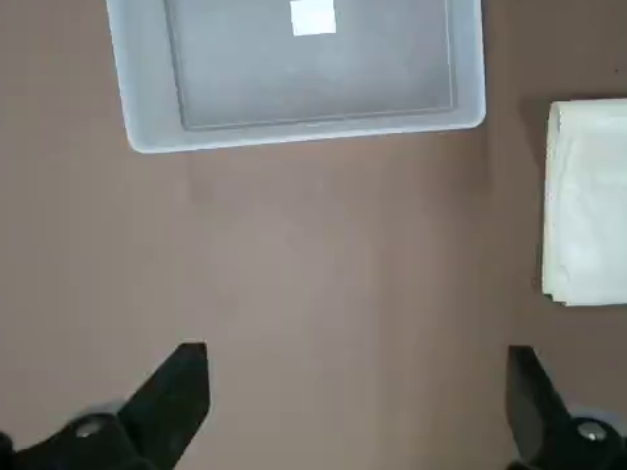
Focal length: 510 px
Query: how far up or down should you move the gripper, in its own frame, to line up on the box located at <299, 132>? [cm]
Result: up by 6.1 cm
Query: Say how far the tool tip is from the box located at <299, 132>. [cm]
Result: 35.3 cm
